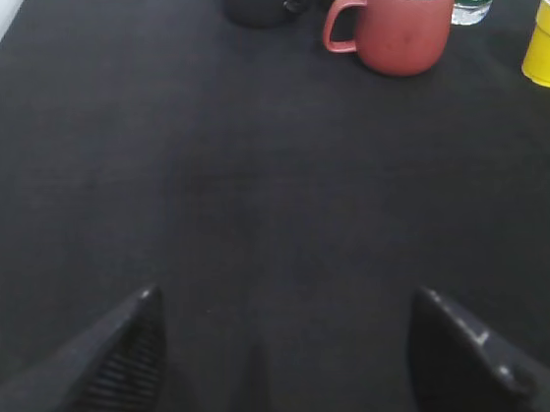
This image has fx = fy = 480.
Work out how far the point at (21, 243) is from the camera's viewpoint. (in centimeters) No need to be exact. Just the number.
34
Work out how far the point at (275, 133) is from the camera's viewpoint. (in centimeters) No need to be exact. Just the number.
42
Work out how far the point at (385, 222) is from the camera's viewpoint. (in centimeters) No need to be exact. Just the number.
36
Work out how far the point at (521, 273) is from the camera's viewpoint. (in centimeters) No need to be exact. Just the number.
33
